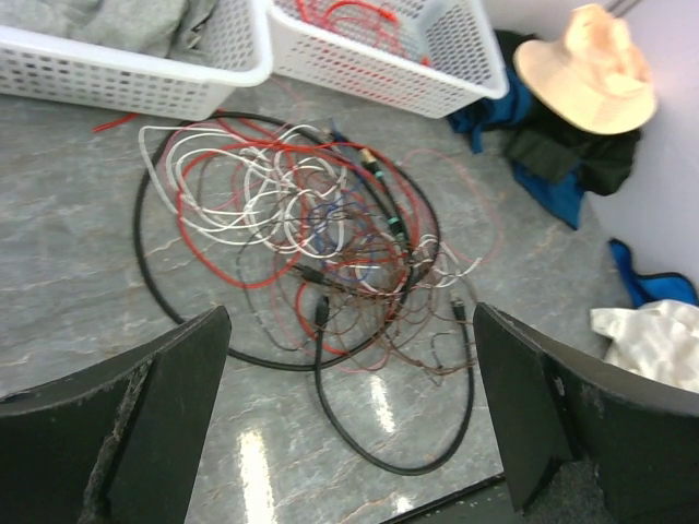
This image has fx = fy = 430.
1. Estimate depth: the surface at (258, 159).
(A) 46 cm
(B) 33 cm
A
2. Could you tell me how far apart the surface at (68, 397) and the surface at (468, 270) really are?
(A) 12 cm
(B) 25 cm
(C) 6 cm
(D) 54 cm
D
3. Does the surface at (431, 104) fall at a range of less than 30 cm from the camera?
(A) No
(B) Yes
A
